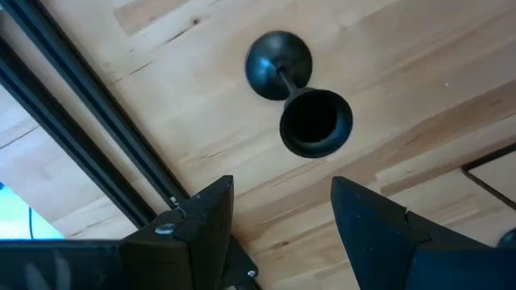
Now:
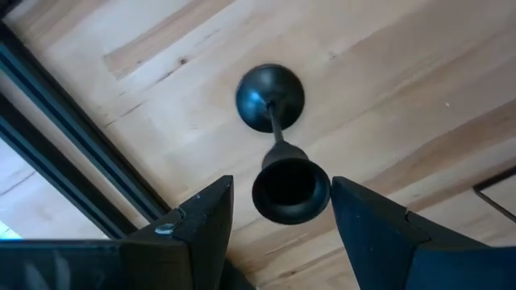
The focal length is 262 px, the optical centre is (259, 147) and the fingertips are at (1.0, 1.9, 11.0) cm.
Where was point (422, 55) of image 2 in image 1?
[427, 34]
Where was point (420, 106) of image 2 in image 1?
[421, 84]
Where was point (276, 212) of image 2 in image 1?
[300, 147]
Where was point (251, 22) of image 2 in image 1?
out of view
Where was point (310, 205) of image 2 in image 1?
[328, 144]
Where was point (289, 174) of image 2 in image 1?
[312, 110]
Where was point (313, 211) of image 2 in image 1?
[331, 149]
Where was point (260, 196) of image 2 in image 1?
[286, 132]
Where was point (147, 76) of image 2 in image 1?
[159, 34]
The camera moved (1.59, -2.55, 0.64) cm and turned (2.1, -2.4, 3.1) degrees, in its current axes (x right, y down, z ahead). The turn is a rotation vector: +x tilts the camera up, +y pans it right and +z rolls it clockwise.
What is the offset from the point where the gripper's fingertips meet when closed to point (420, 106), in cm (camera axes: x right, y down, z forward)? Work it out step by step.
Same point in image 1: (421, 84)
Lens distortion: small
With the camera's turn undone = (421, 84) rotated by (-2.1, 2.4, -3.1) degrees = (432, 83)
Parallax in y = 83 - 106 = -23 px
Pixels from centre = 83 - 147 = -64 px
Depth = (focal length · move down - pixels from centre · move ahead) / parallax = (262 · (-2.55) - (-64) · 0.64) / (-23) = (-668.1 - (-40.96)) / (-23) = -627.14 / (-23) = 27.3 cm
Right of the camera ≈ 17.0 cm
Down from the camera ≈ -4.3 cm
Offset = (right, down, depth) - fingertips = (17.0, -4.3, 27.3) - (1.0, 1.9, 11.0) = (16.0, -6.2, 16.3) cm
Between the fingers? no
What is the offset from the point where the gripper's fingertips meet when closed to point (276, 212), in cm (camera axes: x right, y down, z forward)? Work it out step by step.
Same point in image 1: (300, 147)
Lens distortion: small
With the camera's turn undone = (300, 147) rotated by (-2.1, 2.4, -3.1) degrees = (312, 154)
Parallax in y = 154 - 212 = -58 px
Pixels from centre = 154 - 147 = 7 px
Depth = (focal length · move down - pixels from centre · move ahead) / parallax = (262 · (-2.55) - 7 · 0.64) / (-58) = (-668.1 - 4.48) / (-58) = -672.58 / (-58) = 11.6 cm
Right of the camera = (x - centre x) · depth / focal length = (276 - 259) · 11.6 / 262 = 0.8 cm
Down from the camera = (y - centre y) · depth / focal length = (212 - 147) · 11.6 / 262 = 2.9 cm
Offset = (right, down, depth) - fingertips = (0.8, 2.9, 11.6) - (1.0, 1.9, 11.0) = (-0.2, 1.0, 0.6) cm
Between the fingers? maybe
